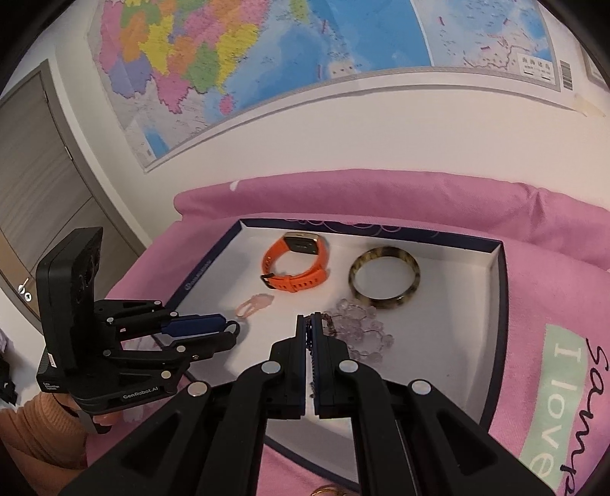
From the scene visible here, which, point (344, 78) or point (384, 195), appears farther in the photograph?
point (384, 195)

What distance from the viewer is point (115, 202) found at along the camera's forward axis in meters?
1.00

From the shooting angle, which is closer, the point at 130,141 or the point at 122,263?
the point at 130,141

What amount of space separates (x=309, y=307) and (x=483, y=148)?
232mm

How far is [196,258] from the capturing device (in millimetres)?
324

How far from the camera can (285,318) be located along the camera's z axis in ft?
0.66

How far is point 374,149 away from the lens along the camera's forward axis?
0.23 meters

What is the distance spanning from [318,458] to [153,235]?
134.7 centimetres

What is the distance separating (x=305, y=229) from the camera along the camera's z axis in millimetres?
245

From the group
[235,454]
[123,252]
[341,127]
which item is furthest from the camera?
[123,252]

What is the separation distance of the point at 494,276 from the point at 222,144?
1.351 ft

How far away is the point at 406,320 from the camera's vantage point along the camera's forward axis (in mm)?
159

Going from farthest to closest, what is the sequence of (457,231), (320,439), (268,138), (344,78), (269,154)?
(269,154) > (268,138) > (344,78) > (457,231) > (320,439)

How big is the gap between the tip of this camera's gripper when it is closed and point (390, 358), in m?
0.07

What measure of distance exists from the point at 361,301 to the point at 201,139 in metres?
0.39

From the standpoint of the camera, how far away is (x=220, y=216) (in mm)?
453

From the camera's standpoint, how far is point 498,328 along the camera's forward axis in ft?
0.35

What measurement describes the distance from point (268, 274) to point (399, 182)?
0.548 feet

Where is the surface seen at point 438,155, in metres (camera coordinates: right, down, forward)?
(0.137, -0.112, 0.195)

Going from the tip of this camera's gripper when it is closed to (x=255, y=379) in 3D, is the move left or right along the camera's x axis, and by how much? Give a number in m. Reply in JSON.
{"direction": "left", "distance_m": 0.018}

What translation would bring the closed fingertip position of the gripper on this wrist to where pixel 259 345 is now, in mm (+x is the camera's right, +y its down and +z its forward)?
(-41, 33, 60)

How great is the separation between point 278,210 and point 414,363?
286 millimetres

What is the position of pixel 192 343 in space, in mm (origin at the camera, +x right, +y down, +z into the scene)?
(-87, 61, 157)

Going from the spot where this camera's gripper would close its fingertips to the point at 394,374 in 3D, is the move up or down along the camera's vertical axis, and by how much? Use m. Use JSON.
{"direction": "down", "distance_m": 0.037}

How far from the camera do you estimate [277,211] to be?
1.160 feet

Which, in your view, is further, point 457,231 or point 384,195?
point 384,195

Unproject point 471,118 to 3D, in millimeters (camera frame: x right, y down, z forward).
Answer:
(155, -136, 145)
